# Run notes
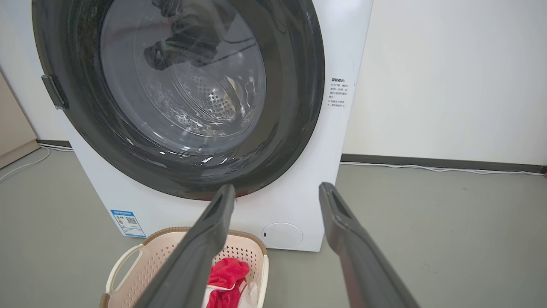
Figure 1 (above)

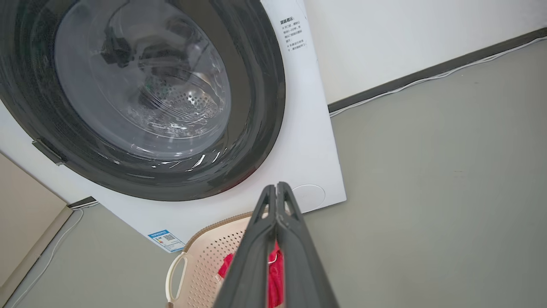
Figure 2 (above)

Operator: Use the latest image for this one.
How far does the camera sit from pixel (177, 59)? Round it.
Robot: 37 centimetres from the camera.
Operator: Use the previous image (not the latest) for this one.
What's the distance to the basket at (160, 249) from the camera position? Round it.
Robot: About 48 centimetres.
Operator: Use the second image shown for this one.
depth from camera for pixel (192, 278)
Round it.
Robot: 47 centimetres.
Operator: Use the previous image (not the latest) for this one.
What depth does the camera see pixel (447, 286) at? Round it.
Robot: I'd estimate 50 centimetres.
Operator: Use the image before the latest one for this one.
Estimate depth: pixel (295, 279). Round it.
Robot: Roughly 52 centimetres from the viewpoint.
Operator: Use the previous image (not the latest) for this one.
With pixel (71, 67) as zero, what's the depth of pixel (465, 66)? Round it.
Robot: Around 35 centimetres deeper.
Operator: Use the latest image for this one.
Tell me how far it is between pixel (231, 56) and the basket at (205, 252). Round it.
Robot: Just about 46 centimetres.
